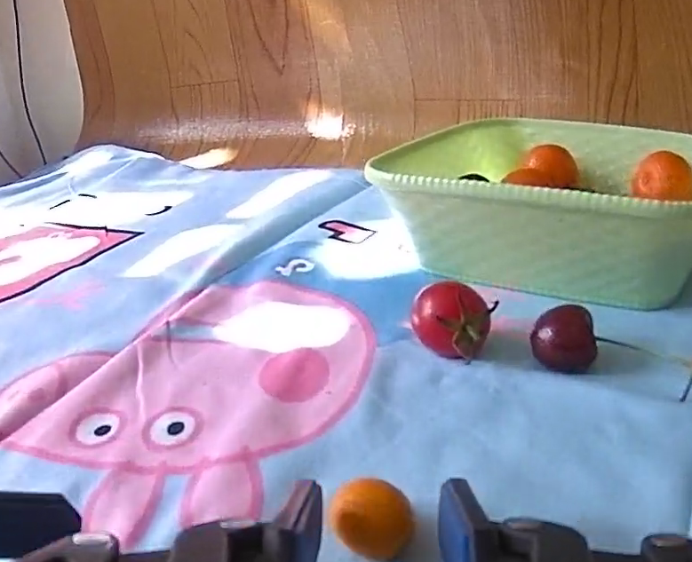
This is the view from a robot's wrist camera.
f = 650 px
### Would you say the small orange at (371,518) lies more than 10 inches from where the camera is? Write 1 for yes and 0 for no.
0

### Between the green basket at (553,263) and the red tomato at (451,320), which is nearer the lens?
red tomato

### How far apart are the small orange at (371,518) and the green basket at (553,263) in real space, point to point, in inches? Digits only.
6.4

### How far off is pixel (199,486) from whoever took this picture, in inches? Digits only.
7.9

